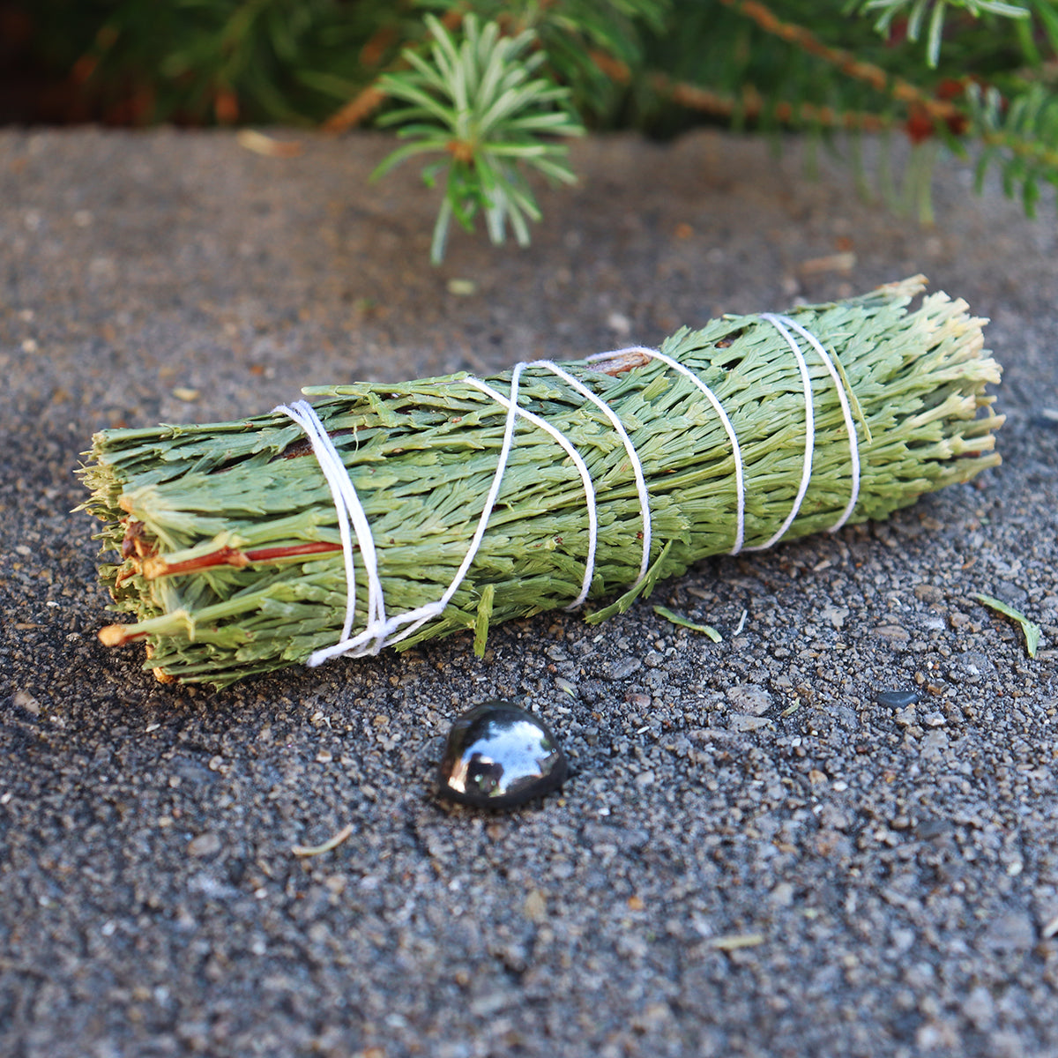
Query: How much does the cedar smudge bundle seen at (x=532, y=487) measure along its longest side? (Unit: millimeters) Tell me briefly.
Result: I'd guess 107 mm.
Query: From the camera's point of view, which is nearer: the shiny black stone seen at (x=499, y=757) or the pine sprig seen at (x=480, y=127)? Tell me briefly.
Result: Should be the shiny black stone.
Query: I'd like to know the width of the cedar smudge bundle seen at (x=532, y=487). (Unit: millimeters) Tell me briefly.
Result: 27 mm wide.
Query: Verify: width of the pine sprig seen at (x=480, y=127) > 20 mm? Reply YES or NO.
Result: YES
